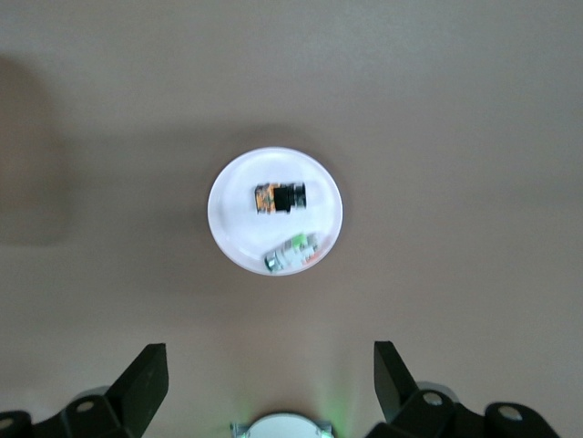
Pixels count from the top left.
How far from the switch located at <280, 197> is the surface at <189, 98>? roughly 0.172m
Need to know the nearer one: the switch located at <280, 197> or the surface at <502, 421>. the surface at <502, 421>
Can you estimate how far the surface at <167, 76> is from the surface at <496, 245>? roughly 0.517m
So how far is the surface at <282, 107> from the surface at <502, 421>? roughly 0.416m
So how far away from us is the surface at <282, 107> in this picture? roughly 0.451m
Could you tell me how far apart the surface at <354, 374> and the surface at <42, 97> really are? roughly 0.627m
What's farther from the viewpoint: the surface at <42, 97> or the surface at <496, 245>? the surface at <496, 245>
